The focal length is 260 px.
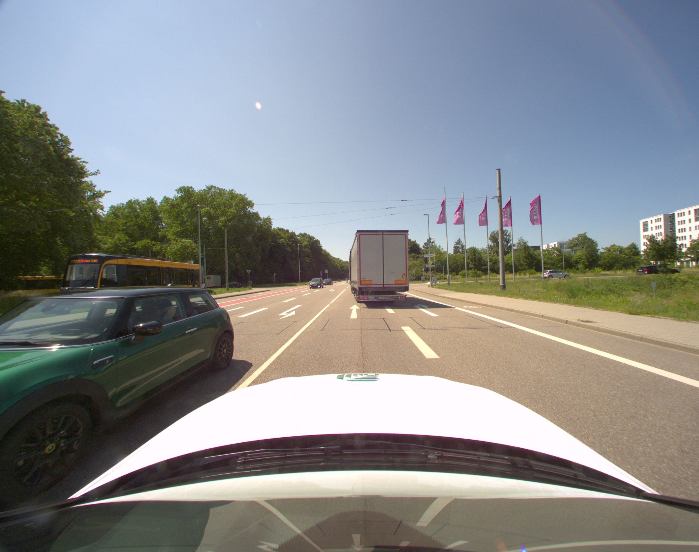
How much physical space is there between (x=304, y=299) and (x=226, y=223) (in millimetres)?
43358

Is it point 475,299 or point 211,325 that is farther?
point 475,299

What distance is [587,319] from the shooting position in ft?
24.7

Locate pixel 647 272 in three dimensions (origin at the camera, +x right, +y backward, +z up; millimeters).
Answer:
(42167, -37596, 298)

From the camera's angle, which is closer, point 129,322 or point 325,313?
point 129,322

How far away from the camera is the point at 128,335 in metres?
2.69

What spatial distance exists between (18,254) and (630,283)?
212ft

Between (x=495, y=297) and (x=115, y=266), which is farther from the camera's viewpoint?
(x=115, y=266)

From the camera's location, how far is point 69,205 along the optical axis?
81.6 feet

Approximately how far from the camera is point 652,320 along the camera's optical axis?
7.12 meters

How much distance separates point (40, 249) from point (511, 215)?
5324cm

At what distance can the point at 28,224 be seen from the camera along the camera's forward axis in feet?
66.8

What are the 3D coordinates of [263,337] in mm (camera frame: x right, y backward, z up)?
(-2312, -6659, -1588)

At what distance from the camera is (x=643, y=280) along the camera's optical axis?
101 feet

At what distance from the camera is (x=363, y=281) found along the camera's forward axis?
1234cm

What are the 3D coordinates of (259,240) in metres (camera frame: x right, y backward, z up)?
(-22.85, -62.67, 8.05)

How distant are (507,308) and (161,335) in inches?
461

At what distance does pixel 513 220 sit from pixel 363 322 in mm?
36737

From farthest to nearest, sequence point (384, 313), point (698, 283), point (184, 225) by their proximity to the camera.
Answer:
point (184, 225) > point (698, 283) > point (384, 313)

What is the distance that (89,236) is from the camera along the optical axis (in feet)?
123

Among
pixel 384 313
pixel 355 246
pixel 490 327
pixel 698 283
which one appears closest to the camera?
pixel 490 327

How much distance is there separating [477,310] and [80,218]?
44584mm

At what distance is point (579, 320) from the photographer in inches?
296
